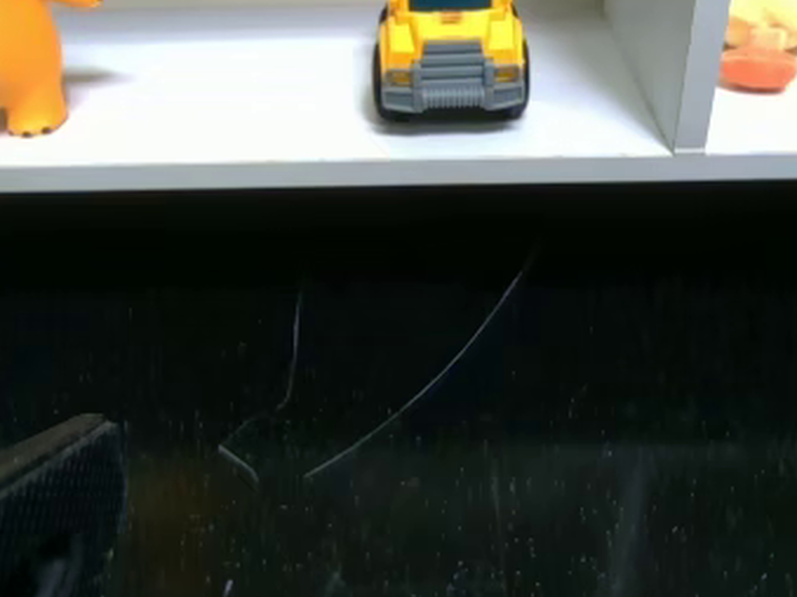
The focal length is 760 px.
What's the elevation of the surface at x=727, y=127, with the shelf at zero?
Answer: 0.0 cm.
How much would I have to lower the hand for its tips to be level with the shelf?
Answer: 5.8 cm.
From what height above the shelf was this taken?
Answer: 14.3 cm.
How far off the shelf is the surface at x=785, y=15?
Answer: 2.4 cm.
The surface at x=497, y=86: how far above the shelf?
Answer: 2.2 cm.
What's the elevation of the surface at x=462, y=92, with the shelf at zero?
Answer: 2.1 cm.
